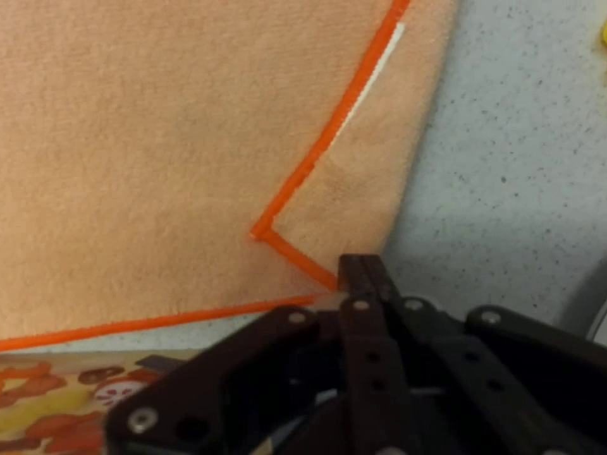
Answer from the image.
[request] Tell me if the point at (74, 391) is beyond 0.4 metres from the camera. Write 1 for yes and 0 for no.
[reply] 0
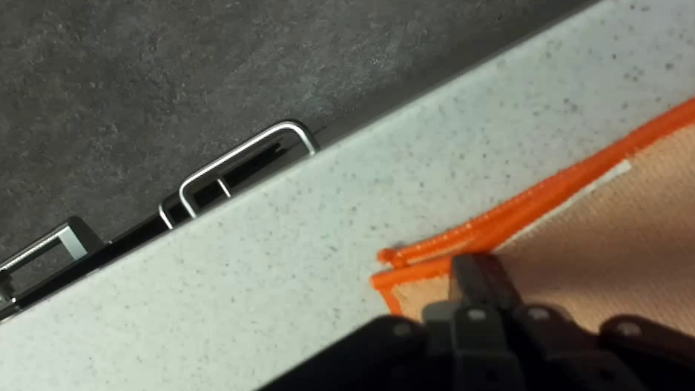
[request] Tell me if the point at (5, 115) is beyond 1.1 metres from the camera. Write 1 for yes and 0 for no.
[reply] 1
